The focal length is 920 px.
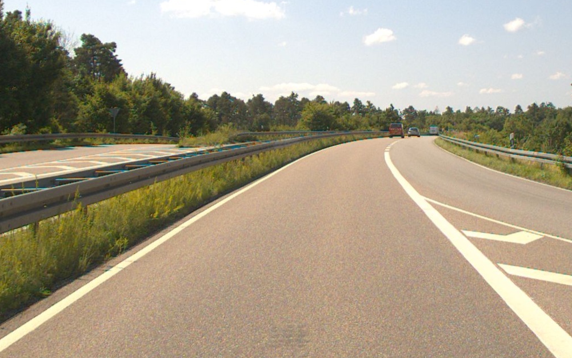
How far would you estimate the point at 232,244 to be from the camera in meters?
11.7

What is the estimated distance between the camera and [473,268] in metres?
9.80

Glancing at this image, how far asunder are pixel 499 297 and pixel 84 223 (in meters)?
4.83

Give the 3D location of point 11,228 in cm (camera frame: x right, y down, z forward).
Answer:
(-254, 43, 881)

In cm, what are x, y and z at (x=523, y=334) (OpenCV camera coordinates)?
(175, 110, 677)

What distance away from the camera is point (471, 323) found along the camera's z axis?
23.1 feet

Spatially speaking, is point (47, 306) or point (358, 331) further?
point (47, 306)

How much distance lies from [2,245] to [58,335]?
2303 millimetres

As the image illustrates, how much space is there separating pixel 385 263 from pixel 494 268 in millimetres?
1179

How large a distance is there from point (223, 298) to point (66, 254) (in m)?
2.32

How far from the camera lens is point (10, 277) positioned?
8.35 m

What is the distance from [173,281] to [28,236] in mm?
1930

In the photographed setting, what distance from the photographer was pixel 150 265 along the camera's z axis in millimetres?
9938

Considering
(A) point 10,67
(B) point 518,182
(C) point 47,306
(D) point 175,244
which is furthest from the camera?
(A) point 10,67

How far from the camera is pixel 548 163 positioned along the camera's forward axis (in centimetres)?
3057

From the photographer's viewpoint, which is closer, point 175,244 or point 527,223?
point 175,244

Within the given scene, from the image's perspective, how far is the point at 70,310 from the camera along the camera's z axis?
25.3ft

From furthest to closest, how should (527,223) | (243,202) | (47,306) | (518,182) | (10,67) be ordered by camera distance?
(10,67)
(518,182)
(243,202)
(527,223)
(47,306)

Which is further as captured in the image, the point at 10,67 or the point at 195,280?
the point at 10,67

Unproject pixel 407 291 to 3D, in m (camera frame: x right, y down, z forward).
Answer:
(1.11, 0.98, 8.45)

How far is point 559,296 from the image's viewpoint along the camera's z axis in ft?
26.7

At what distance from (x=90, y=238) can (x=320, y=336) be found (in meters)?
4.45

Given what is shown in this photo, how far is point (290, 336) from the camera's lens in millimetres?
6641
